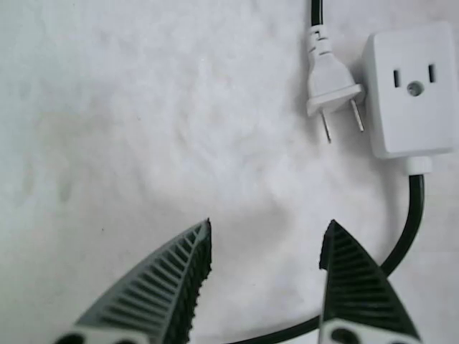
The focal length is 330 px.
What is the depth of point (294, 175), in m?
0.14
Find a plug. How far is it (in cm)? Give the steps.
Location: (333, 89)
Edge pixels: (308, 83), (355, 83)
Span in pixels = 355 - 308 = 47 px
Actual span ≈ 1.8 cm
Depth = focal length × actual span / span in pixels = 330 × 1.8 / 47 = 12.6 cm
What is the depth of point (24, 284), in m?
0.16
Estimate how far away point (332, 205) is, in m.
0.13
